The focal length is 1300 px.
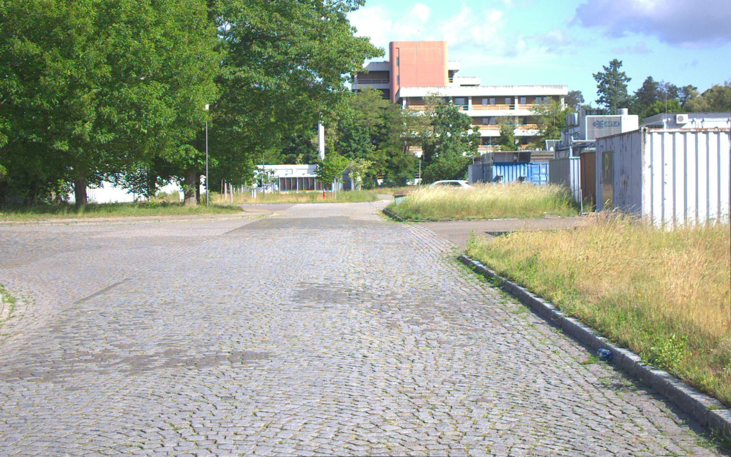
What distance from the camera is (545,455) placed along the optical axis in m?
7.44

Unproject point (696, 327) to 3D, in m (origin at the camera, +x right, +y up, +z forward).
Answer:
(2.86, -0.88, 11.19)

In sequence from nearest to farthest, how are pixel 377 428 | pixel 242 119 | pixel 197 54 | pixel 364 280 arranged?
pixel 377 428
pixel 364 280
pixel 197 54
pixel 242 119

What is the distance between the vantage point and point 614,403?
9363mm

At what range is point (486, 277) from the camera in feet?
69.1

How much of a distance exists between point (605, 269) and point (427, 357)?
20.2 feet

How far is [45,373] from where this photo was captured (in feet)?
35.0

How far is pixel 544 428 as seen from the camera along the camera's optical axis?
832cm

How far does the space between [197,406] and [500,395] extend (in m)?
2.22

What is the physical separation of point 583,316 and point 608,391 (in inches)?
157

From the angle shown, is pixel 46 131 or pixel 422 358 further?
pixel 46 131

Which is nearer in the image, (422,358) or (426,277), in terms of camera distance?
(422,358)

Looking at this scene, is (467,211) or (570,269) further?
(467,211)

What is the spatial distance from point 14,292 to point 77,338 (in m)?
6.63

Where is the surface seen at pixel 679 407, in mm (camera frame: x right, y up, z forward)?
(2219, -1281, 9163)

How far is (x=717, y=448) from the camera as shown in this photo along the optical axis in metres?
7.95

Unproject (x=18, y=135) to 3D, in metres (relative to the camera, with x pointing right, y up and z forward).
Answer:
(-13.39, 3.43, 50.70)

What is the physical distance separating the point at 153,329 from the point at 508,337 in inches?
143

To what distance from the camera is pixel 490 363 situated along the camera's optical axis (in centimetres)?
1121

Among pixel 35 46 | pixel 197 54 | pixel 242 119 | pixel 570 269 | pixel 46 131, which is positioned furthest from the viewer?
pixel 242 119

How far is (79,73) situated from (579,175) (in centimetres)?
2401

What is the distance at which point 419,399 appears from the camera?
9.21 metres

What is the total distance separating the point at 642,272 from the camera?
15.4 meters
